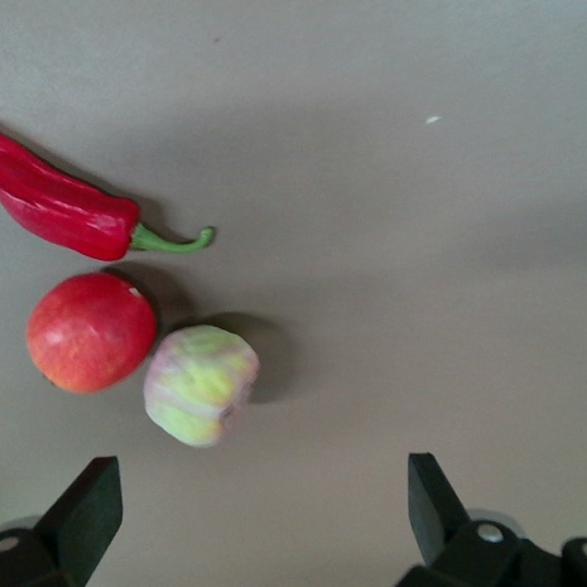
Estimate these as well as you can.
Which side edge of the image is the chili at (85, 220) not close to, left or right? Answer in JSON.
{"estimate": "right"}
Which way, right or left, should you tell someone standing behind the camera and facing the same way to turn so the chili at (85, 220) is straight ahead? Answer in JSON.
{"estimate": "left"}
